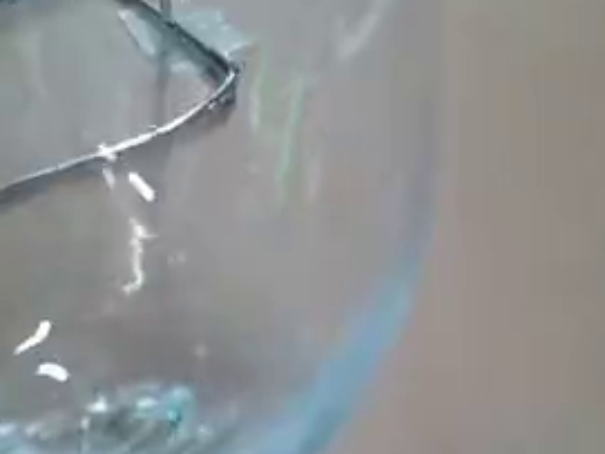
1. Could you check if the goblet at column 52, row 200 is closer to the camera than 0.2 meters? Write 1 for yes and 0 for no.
0
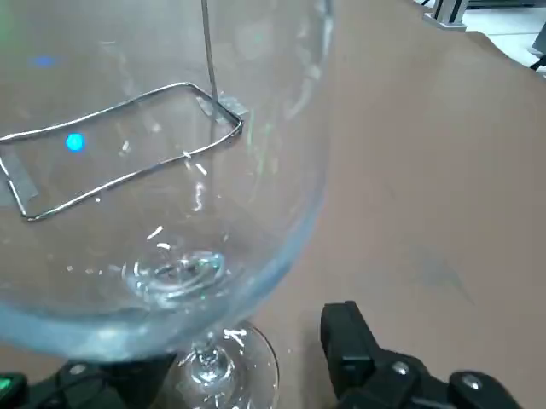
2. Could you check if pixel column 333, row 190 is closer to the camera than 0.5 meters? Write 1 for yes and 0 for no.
1
